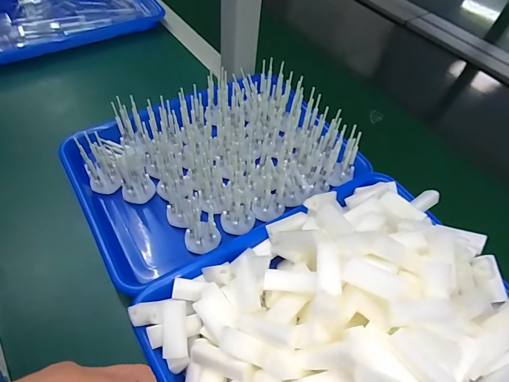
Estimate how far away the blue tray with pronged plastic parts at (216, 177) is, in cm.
39.4
